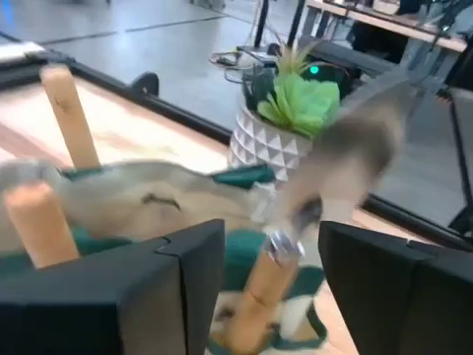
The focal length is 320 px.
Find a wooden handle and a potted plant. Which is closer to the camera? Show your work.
Wooden handle: at (57, 79), depth ~ 18.9 cm
Potted plant: at (289, 106), depth ~ 33.1 cm
Depths: 18.9 < 33.1
Answer: wooden handle
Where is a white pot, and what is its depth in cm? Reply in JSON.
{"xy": [260, 143], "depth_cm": 34.3}
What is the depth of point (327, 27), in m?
3.009
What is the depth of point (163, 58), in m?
3.129
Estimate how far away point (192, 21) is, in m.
4.478
